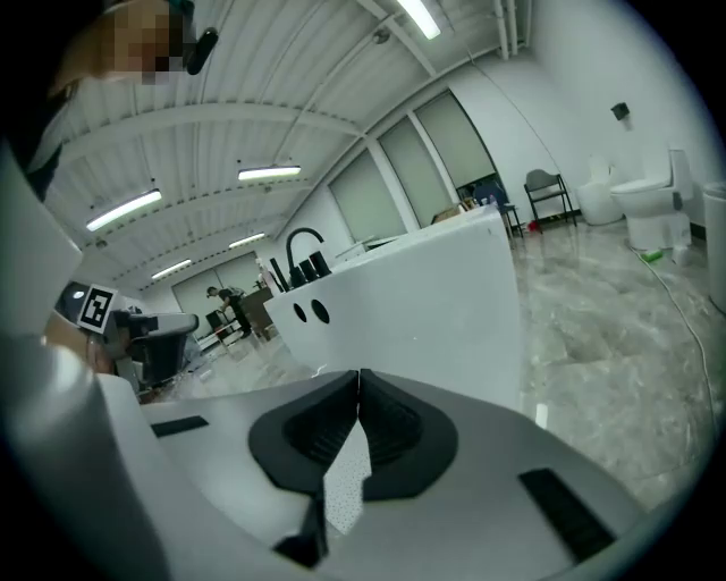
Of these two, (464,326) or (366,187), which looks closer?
(464,326)

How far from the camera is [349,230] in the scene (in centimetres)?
442.0

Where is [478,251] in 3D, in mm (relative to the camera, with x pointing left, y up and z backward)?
(-183, 58, -238)

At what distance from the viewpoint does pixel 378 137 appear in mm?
2819

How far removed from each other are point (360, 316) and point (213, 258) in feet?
21.70

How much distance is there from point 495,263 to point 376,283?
0.25 meters

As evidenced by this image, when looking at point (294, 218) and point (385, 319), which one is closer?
point (385, 319)

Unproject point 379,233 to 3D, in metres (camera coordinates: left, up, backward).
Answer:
(-0.403, 1.276, -3.889)

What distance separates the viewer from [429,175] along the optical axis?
2.71m

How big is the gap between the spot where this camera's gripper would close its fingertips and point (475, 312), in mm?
283

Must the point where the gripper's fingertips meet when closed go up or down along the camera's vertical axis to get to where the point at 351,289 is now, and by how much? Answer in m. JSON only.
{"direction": "up", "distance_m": 0.047}

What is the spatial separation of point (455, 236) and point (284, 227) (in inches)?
249.51

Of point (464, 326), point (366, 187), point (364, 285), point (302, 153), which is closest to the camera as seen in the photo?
point (464, 326)

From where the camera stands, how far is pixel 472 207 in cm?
161.1

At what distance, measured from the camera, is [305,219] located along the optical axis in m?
5.23

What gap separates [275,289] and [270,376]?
0.88m

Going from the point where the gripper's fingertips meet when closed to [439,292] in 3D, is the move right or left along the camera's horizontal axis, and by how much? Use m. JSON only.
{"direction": "right", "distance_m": 0.157}

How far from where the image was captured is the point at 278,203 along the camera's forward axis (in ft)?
14.45

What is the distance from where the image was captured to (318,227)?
498.9 centimetres

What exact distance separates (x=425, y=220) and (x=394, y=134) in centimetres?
184.8

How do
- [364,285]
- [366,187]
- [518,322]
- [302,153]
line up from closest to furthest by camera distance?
[518,322] → [364,285] → [302,153] → [366,187]

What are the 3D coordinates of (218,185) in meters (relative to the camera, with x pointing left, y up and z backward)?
(2.723, 1.940, -2.393)

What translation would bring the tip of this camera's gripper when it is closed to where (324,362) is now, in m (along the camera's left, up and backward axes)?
(0.203, -0.370, -0.809)

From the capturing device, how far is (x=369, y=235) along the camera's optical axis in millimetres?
4106

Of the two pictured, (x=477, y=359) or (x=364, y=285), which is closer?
(x=477, y=359)

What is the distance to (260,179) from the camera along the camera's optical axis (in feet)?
9.91

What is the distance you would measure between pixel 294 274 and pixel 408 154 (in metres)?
3.40
